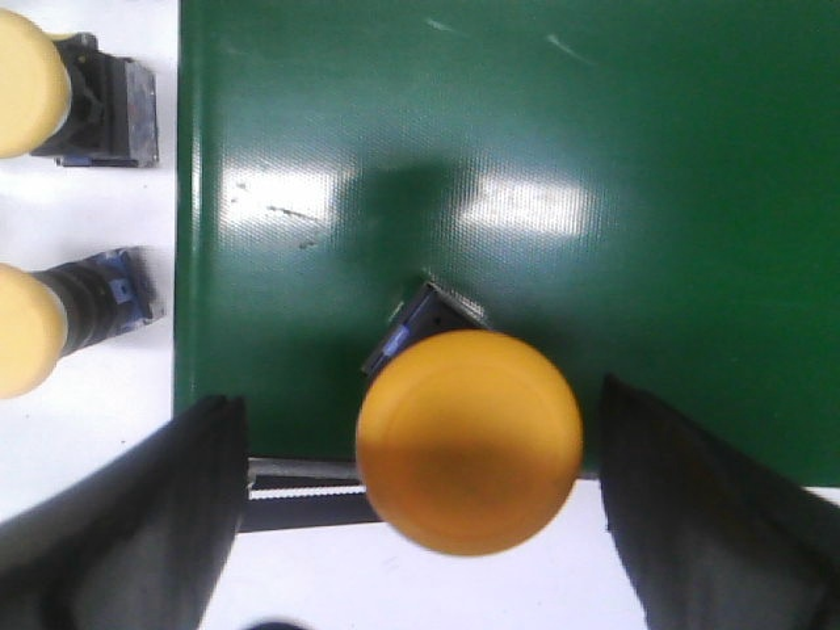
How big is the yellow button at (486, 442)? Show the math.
Real size ≈ 4.0 cm
Edges: (357, 442), (582, 442)
Size in pixels = 582 - 357 = 225 px
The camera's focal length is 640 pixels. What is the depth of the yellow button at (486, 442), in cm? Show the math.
Depth = focal length × real size / size in pixels = 640 × 4.0 / 225 = 11.4 cm
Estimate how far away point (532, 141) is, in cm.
17.2
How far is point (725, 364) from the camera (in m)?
0.18
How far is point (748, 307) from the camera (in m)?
0.18
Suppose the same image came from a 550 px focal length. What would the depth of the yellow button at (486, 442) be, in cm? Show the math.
Depth = focal length × real size / size in pixels = 550 × 4.0 / 225 = 9.8 cm
